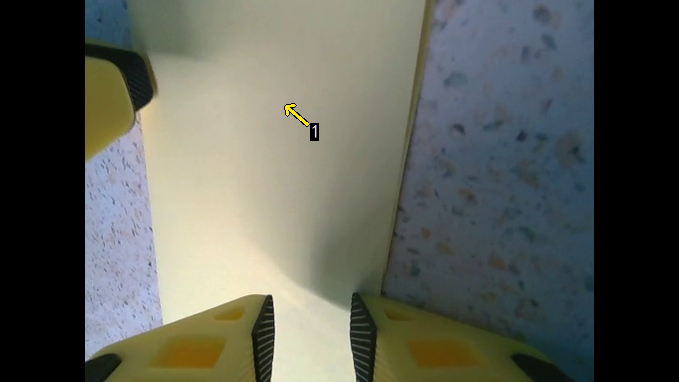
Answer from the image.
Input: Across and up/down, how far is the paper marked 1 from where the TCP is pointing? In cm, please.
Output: 0.6 cm to the left, then 4.5 cm up
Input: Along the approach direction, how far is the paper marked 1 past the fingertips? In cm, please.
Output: 1.9 cm
